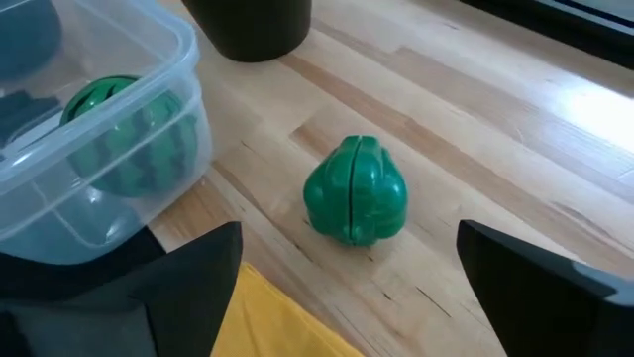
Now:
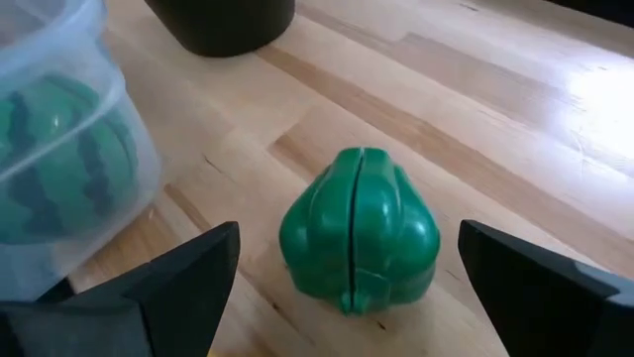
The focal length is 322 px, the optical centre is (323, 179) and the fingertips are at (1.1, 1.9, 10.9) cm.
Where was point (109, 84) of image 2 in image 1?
[192, 94]
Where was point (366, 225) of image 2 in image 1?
[360, 184]
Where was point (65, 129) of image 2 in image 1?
[166, 121]
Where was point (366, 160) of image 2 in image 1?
[362, 143]
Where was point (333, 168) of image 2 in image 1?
[339, 149]
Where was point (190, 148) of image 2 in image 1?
[230, 134]
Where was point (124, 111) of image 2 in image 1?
[197, 110]
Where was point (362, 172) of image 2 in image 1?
[358, 151]
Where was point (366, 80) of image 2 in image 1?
[365, 84]
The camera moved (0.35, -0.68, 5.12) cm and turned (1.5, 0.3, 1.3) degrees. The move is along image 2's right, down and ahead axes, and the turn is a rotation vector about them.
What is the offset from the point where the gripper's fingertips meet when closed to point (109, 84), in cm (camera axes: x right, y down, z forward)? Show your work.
In image 1: (192, 94)
Lens distortion: small
Without the rotation = (192, 94) rotated by (-1.5, -0.3, -1.3) degrees = (189, 106)
Shift in x = 189 - 109 = 80 px
Pixels from centre = 189 - 323 = -134 px
Depth = (focal length * move right - pixels from centre * move ahead) / shift = (322 * 0.35 - (-134) * 5.12) / 80 = (112.7 - (-686.08)) / 80 = 798.78 / 80 = 10.0 cm
Right of the camera = (x - centre x) * depth / focal length = (109 - 323) * 10.0 / 322 = -6.6 cm
Down from the camera = (y - centre y) * depth / focal length = (84 - 179) * 10.0 / 322 = -3.0 cm
Offset = (right, down, depth) - fingertips = (-6.6, -3.0, 10.0) - (1.1, 1.9, 10.9) = (-7.7, -4.9, -0.9) cm
Between the fingers? no
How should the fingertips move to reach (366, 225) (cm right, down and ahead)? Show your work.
In image 1: (360, 184)
Lens distortion: small
Without the rotation = (360, 184) rotated by (-1.5, -0.3, -1.3) degrees = (359, 192)
Shift in y = 192 - 225 = -33 px
Pixels from centre = 192 - 179 = 13 px
Depth = (focal length * move down - pixels from centre * move ahead) / shift = (322 * (-0.68) - 13 * 5.12) / (-33) = (-218.96 - 66.56) / (-33) = -285.52 / (-33) = 8.7 cm
Right of the camera = (x - centre x) * depth / focal length = (366 - 323) * 8.7 / 322 = 1.2 cm
Down from the camera = (y - centre y) * depth / focal length = (225 - 179) * 8.7 / 322 = 1.2 cm
Offset = (right, down, depth) - fingertips = (1.2, 1.2, 8.7) - (1.1, 1.9, 10.9) = (0.1, -0.7, -2.2) cm
Between the fingers? maybe
